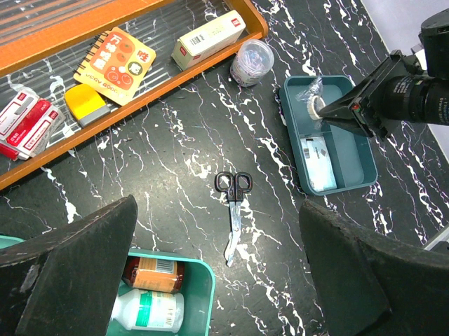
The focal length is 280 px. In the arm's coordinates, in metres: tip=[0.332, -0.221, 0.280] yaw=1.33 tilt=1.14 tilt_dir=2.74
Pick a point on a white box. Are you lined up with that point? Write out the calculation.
White box: pixel (209, 39)
Going straight down, the gripper lands at: (157, 223)
Offset right in the image ≈ 0.052 m
Offset up in the image ≈ 0.269 m
Image right, in the arm's axes = (cos(yaw), sin(yaw)) = (cos(1.33), sin(1.33)) = (0.238, 0.971)
Image up, in the arm's axes = (-sin(yaw), cos(yaw)) = (-0.971, 0.238)
Move = offset right × image right + offset up × image up = 0.052 × (0.238, 0.971) + 0.269 × (-0.971, 0.238) = (-0.249, 0.115) m
Goal = tip + move = (0.332, -0.221) + (-0.249, 0.115) = (0.083, -0.106) m
Length of the move = √((-0.249)² + 0.115²) = 0.274 m
Lined up (within 0.02 m)? 0.274 ≥ 0.02, so no
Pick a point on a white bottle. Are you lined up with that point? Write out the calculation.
White bottle: pixel (146, 310)
Going straight down, the gripper lands at: (157, 223)
Offset right in the image ≈ -0.013 m
Offset up in the image ≈ -0.103 m
Image right, in the arm's axes = (cos(yaw), sin(yaw)) = (cos(1.33), sin(1.33)) = (0.238, 0.971)
Image up, in the arm's axes = (-sin(yaw), cos(yaw)) = (-0.971, 0.238)
Move = offset right × image right + offset up × image up = -0.013 × (0.238, 0.971) + (-0.103) × (-0.971, 0.238) = (0.097, -0.037) m
Goal = tip + move = (0.332, -0.221) + (0.097, -0.037) = (0.429, -0.258) m
Length of the move = √(0.097² + (-0.037)²) = 0.104 m
Lined up (within 0.02 m)? 0.104 ≥ 0.02, so no
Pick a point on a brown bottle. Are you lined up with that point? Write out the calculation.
Brown bottle: pixel (152, 274)
Going straight down, the gripper lands at: (157, 223)
Offset right in the image ≈ -0.007 m
Offset up in the image ≈ -0.063 m
Image right, in the arm's axes = (cos(yaw), sin(yaw)) = (cos(1.33), sin(1.33)) = (0.238, 0.971)
Image up, in the arm's axes = (-sin(yaw), cos(yaw)) = (-0.971, 0.238)
Move = offset right × image right + offset up × image up = -0.007 × (0.238, 0.971) + (-0.063) × (-0.971, 0.238) = (0.060, -0.022) m
Goal = tip + move = (0.332, -0.221) + (0.060, -0.022) = (0.392, -0.243) m
Length of the move = √(0.060² + (-0.022)²) = 0.064 m
Lined up (within 0.02 m)? 0.064 ≥ 0.02, so no
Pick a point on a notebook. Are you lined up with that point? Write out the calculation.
Notebook: pixel (115, 57)
Going straight down, the gripper lands at: (157, 223)
Offset right in the image ≈ -0.078 m
Offset up in the image ≈ 0.237 m
Image right, in the arm's axes = (cos(yaw), sin(yaw)) = (cos(1.33), sin(1.33)) = (0.238, 0.971)
Image up, in the arm's axes = (-sin(yaw), cos(yaw)) = (-0.971, 0.238)
Move = offset right × image right + offset up × image up = -0.078 × (0.238, 0.971) + 0.237 × (-0.971, 0.238) = (-0.249, -0.019) m
Goal = tip + move = (0.332, -0.221) + (-0.249, -0.019) = (0.083, -0.240) m
Length of the move = √((-0.249)² + (-0.019)²) = 0.250 m
Lined up (within 0.02 m)? 0.250 ≥ 0.02, so no
